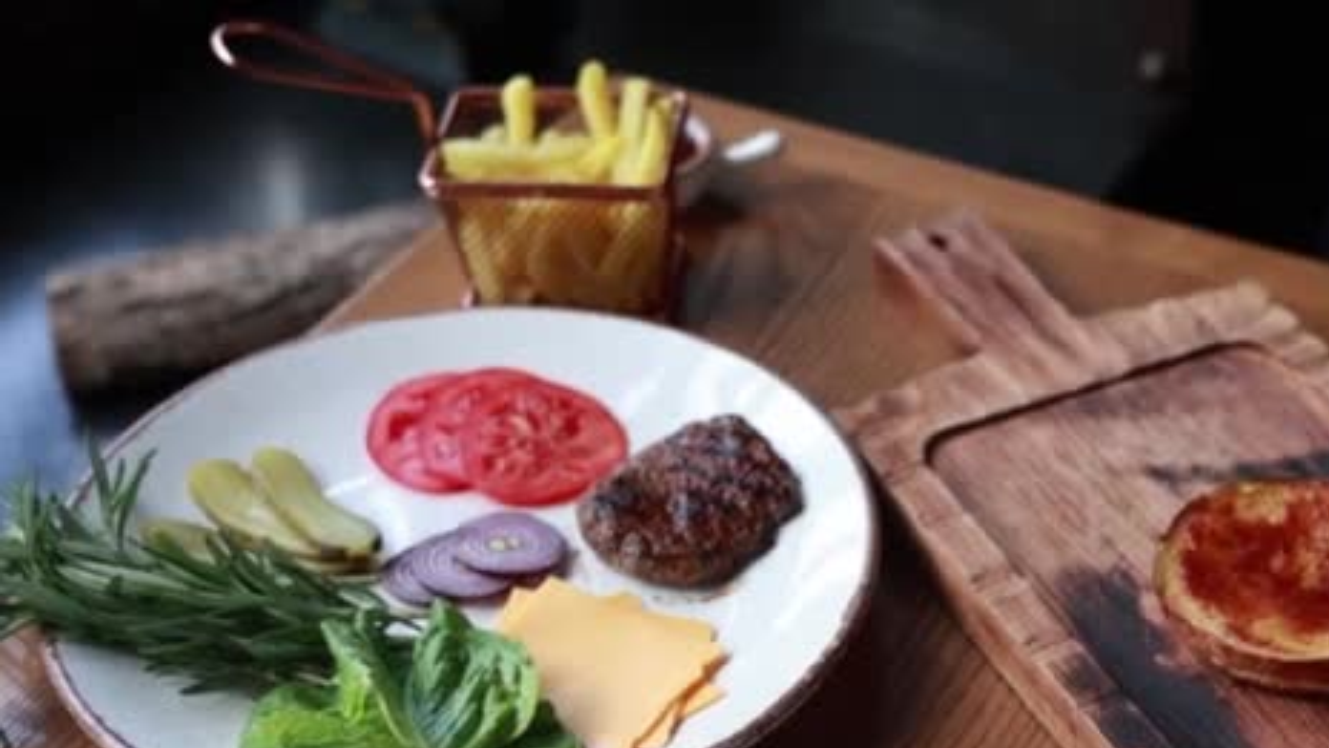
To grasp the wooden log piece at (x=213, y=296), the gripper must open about 6.2 centimeters.
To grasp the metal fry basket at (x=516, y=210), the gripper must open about 9.2 centimeters.
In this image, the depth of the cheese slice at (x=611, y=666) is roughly 93.3 centimeters.
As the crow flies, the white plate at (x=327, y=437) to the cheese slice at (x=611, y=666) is 18.3 centimeters.
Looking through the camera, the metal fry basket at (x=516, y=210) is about 109.2 centimeters away.
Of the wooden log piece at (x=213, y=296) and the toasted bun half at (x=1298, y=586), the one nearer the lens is the toasted bun half.
